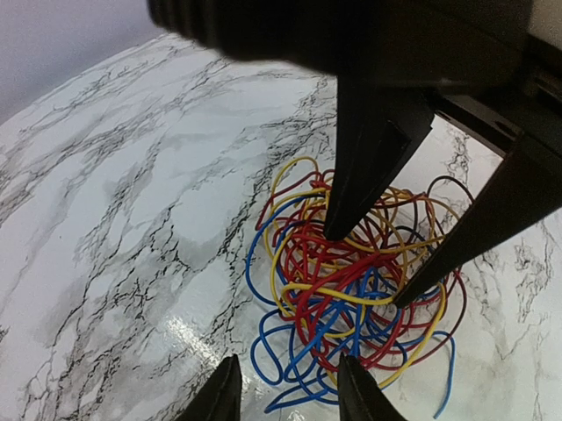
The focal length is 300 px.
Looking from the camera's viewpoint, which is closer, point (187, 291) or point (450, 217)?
point (187, 291)

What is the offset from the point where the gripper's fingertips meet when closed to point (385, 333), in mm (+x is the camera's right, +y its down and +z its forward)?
(50, 7, 45)

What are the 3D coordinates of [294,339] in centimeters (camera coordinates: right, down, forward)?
(0.4, 6.3, 14.3)

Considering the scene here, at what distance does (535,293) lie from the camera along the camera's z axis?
15.7cm

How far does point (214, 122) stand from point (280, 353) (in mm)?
199

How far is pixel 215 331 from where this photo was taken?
144 millimetres

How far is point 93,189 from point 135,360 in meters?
0.140

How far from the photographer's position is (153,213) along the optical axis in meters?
0.188

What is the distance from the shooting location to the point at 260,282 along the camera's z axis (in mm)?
162

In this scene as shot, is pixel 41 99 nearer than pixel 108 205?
No

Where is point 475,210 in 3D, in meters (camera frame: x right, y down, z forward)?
(0.052, -0.002, 0.071)

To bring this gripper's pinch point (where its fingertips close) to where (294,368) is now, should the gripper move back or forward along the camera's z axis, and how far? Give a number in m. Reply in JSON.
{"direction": "forward", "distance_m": 0.038}

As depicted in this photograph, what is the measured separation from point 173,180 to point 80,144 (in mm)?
126

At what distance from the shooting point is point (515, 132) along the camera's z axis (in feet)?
0.201

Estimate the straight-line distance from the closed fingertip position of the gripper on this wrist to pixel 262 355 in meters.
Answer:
0.049

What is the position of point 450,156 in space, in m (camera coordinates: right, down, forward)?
(0.150, -0.055, 0.238)

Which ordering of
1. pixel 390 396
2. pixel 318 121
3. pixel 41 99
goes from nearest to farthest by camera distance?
pixel 390 396 → pixel 318 121 → pixel 41 99

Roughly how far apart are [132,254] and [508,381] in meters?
0.245

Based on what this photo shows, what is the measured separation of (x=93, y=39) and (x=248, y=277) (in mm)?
468

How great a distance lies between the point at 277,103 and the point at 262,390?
9.45 inches

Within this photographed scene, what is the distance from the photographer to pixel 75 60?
343 millimetres

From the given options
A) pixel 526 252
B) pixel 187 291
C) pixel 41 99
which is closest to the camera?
pixel 187 291

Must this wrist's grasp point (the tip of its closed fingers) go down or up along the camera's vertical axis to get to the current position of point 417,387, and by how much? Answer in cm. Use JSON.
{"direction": "down", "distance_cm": 3.6}

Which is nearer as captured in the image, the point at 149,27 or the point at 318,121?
the point at 318,121

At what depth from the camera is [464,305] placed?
15.3 cm

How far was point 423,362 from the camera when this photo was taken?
135 mm

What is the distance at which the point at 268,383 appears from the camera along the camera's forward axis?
0.129 m
